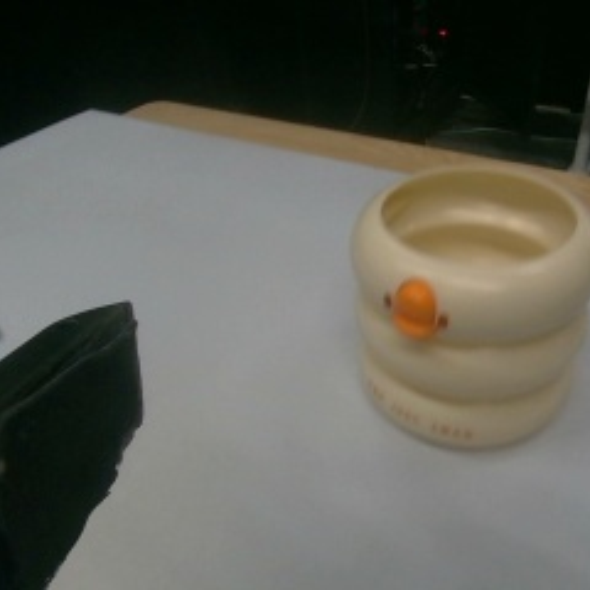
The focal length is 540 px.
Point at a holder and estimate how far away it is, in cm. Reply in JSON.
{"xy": [478, 308], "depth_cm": 18.9}
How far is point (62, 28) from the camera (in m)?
0.857
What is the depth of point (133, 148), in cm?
54.6
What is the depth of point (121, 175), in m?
0.496
